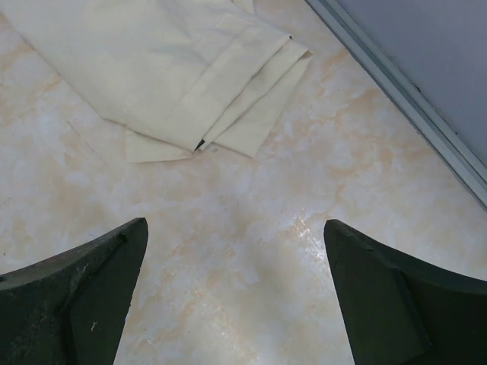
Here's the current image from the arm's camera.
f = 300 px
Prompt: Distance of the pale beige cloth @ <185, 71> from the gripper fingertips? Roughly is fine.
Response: It's 17 centimeters.

